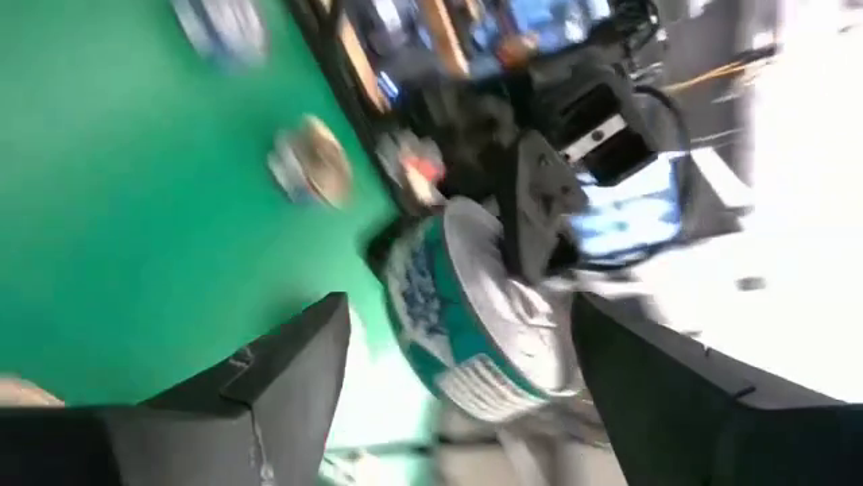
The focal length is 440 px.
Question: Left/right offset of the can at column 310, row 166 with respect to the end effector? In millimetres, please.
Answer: Left: 129 millimetres

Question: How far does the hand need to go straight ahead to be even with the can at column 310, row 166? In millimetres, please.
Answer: 337 millimetres

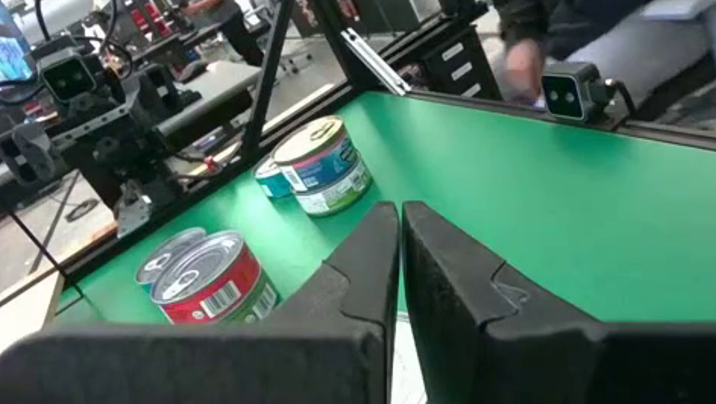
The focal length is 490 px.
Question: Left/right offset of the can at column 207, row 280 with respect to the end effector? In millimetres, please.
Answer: Left: 121 millimetres

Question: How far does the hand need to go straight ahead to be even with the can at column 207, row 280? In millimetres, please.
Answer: 211 millimetres

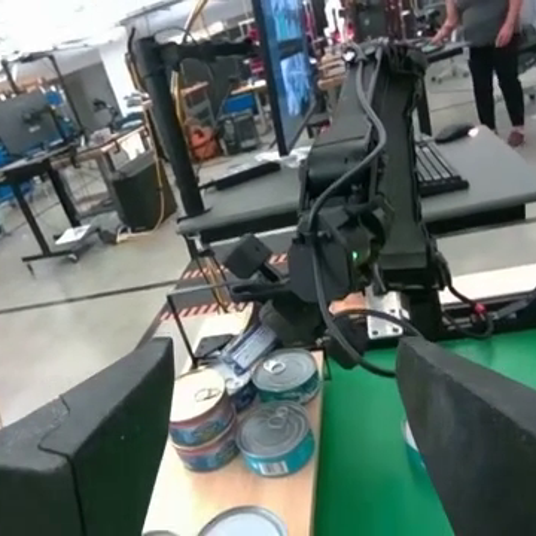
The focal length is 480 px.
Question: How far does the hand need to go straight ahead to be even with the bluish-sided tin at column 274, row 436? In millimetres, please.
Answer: 337 millimetres

